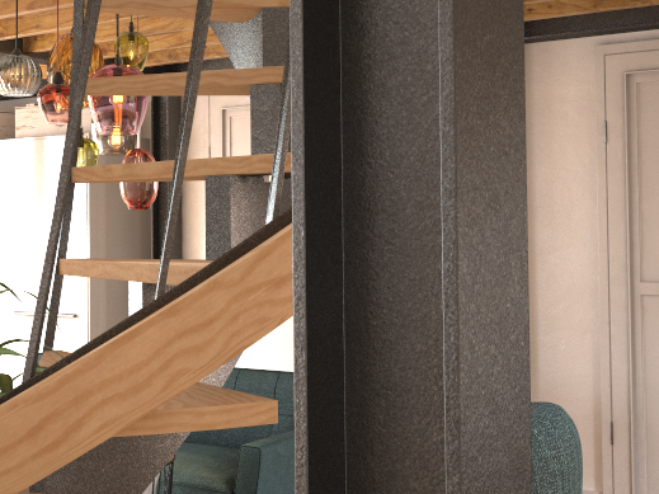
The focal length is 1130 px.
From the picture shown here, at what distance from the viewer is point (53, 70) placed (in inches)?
163

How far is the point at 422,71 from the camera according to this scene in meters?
0.87

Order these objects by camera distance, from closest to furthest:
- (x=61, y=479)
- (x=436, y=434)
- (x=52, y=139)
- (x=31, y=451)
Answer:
(x=436, y=434), (x=31, y=451), (x=61, y=479), (x=52, y=139)

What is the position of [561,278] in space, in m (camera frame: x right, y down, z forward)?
(1.17, 0.16, 5.80)

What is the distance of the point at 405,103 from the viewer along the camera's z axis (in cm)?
88

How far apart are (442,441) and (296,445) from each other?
11 cm

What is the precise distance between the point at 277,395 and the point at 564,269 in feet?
5.66

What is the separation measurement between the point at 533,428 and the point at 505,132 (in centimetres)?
190

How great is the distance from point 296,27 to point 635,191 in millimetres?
4951

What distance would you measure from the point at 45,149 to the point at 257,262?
530 centimetres

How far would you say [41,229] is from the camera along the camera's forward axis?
692cm

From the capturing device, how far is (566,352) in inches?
228

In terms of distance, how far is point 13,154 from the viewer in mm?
7045

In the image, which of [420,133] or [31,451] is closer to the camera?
[420,133]

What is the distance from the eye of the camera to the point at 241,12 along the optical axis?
116 inches

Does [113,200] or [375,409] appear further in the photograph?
[113,200]

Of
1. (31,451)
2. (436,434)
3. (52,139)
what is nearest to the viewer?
(436,434)

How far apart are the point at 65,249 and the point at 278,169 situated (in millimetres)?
971

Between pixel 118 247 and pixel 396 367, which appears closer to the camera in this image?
pixel 396 367

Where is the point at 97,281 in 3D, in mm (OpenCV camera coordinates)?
(-1413, 209, 6777)

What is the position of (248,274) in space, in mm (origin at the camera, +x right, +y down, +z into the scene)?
(-137, 47, 1893)

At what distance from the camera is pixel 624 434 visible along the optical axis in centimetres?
563

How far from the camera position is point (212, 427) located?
189 cm
